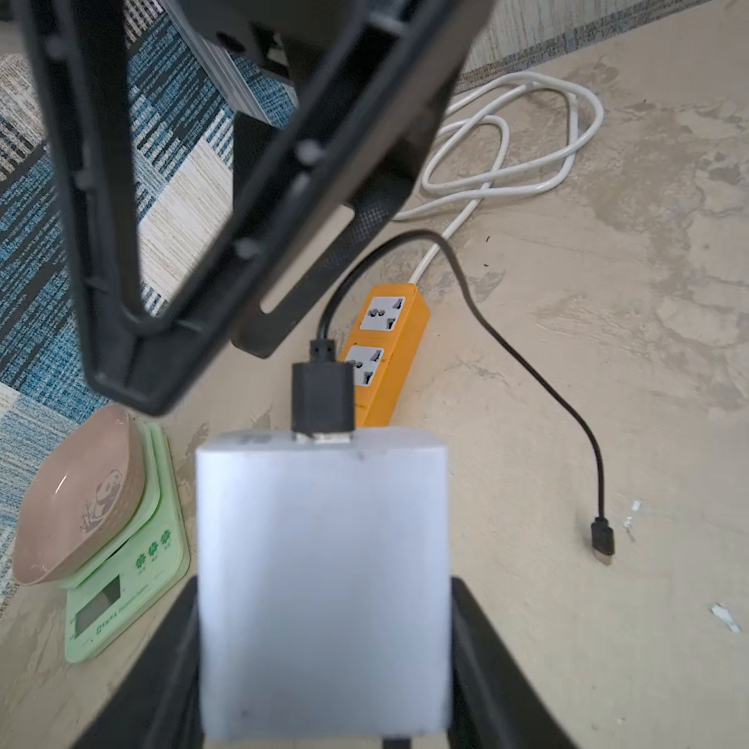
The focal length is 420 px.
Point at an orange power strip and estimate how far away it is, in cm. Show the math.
Location: (389, 350)
Opposite edges: (346, 340), (411, 365)
Span in pixels = √((411 − 346)² + (365 − 340)²) = 70 px
True span ≈ 5.9 cm
Depth = focal length × true span ÷ span in pixels = 420 × 5.9 ÷ 70 = 35.4 cm
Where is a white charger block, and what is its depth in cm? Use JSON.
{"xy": [321, 584], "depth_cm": 6.8}
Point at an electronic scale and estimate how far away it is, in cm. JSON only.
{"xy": [124, 584], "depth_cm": 36.4}
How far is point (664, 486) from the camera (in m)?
0.221
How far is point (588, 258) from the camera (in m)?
0.316
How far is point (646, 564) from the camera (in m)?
0.208
